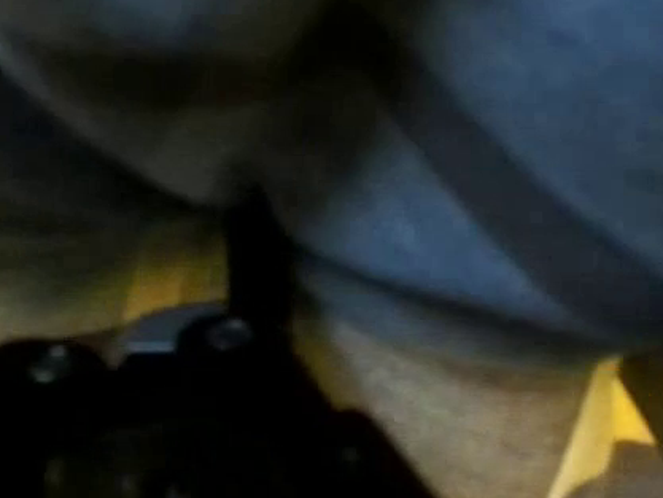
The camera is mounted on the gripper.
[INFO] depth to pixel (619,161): 10.7 centimeters
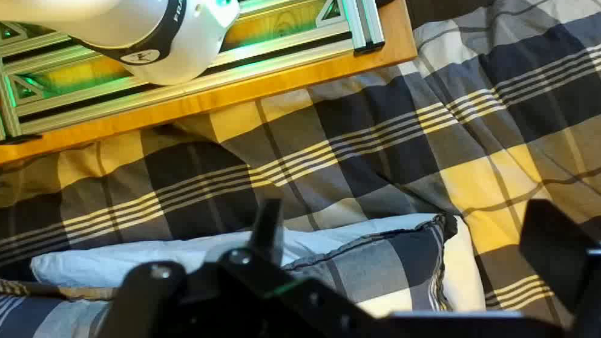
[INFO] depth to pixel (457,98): 66.8 centimeters
